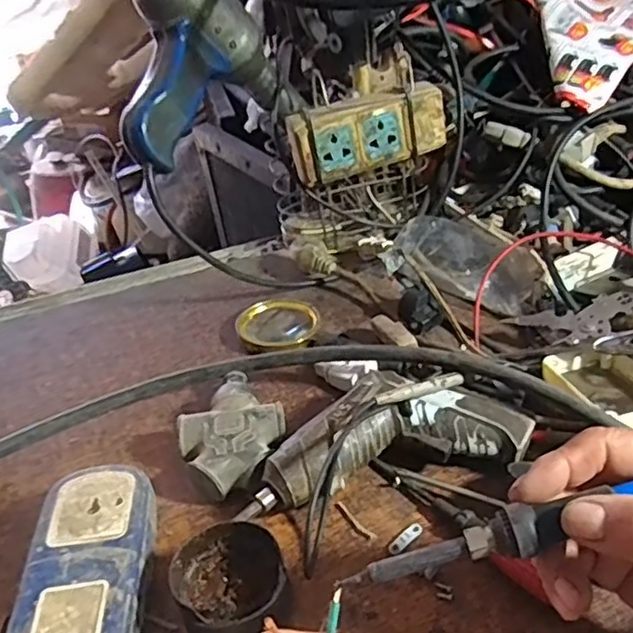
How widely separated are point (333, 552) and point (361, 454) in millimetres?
62

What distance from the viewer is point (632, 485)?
9.55 inches

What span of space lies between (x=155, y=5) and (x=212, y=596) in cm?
39.8

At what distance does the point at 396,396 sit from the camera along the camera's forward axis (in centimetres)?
39.1

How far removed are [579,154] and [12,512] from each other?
543mm

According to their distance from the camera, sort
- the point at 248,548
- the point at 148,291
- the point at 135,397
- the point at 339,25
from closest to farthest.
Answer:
the point at 248,548, the point at 135,397, the point at 339,25, the point at 148,291

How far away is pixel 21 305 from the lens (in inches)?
25.14

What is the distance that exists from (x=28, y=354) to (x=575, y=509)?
45.9cm

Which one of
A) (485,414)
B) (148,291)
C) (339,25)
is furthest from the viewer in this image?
(148,291)

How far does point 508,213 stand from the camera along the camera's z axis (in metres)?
0.587

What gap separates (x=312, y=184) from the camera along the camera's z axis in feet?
1.861

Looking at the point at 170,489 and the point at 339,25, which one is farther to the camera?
the point at 339,25

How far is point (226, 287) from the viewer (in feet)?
1.985

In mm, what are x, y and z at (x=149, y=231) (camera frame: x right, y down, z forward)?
(-454, -226, 1892)

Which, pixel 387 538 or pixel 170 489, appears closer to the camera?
pixel 387 538

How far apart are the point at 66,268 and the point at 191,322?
4.845 ft

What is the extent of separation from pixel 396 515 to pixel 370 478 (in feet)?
0.113

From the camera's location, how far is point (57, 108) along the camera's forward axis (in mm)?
1683

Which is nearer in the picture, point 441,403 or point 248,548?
point 248,548

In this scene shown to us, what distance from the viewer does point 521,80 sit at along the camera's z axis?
67.0 cm

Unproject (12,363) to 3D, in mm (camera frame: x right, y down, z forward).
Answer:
(-238, 41, 541)

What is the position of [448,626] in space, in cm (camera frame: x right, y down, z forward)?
(7.1, 16.8, 32.3)

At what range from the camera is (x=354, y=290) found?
0.584 metres
